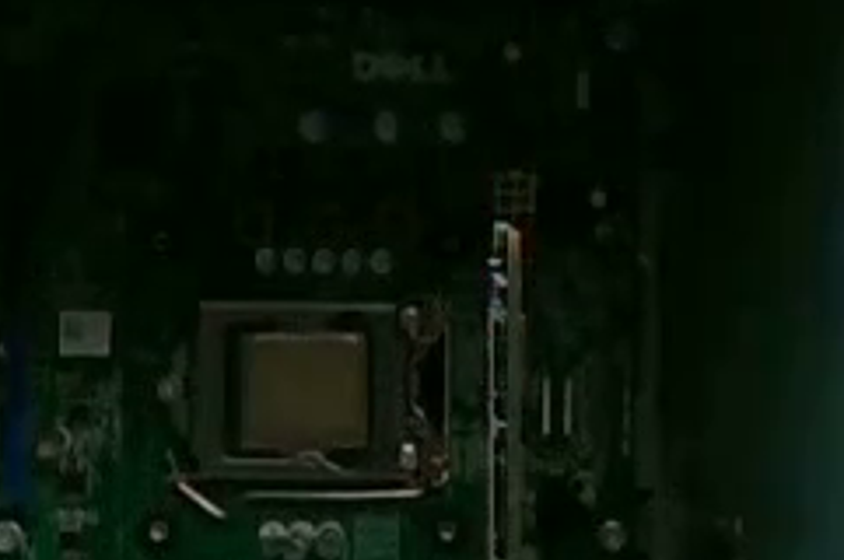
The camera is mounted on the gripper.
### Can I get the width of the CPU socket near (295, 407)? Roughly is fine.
53 millimeters

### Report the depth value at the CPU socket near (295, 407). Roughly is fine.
356 millimeters

